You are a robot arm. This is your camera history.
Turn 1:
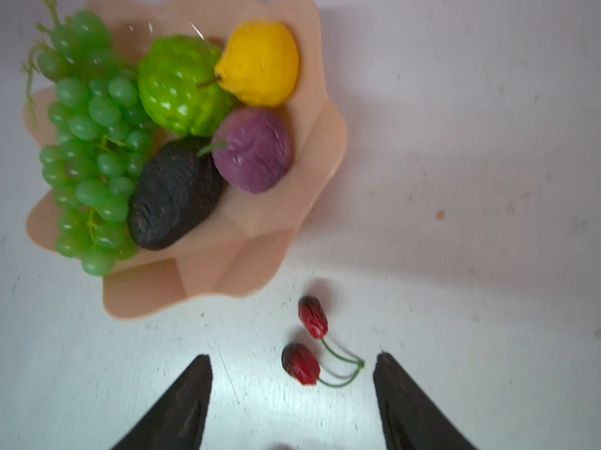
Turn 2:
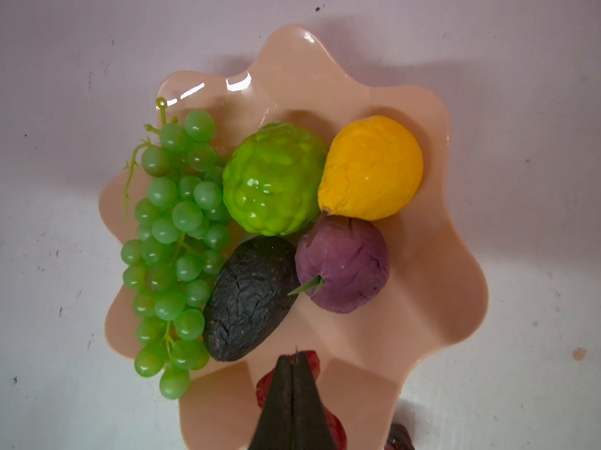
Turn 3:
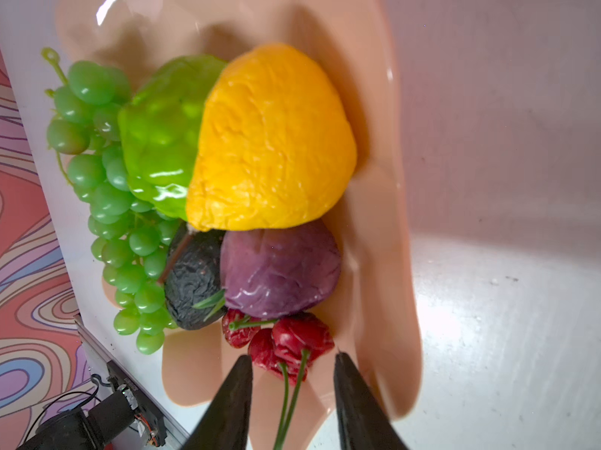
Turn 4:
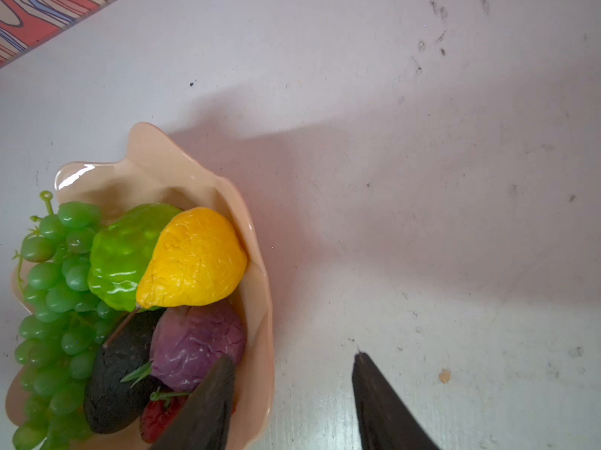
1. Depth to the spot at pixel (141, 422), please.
17.5 cm.
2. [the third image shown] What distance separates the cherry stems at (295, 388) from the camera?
11.6 cm.
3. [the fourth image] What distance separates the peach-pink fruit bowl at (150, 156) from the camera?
19.1 cm.
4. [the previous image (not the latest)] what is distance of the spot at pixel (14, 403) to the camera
55.0 cm.
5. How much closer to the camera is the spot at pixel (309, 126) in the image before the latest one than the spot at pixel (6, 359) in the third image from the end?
23.9 cm.
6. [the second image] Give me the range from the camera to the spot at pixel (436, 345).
13.2 cm.
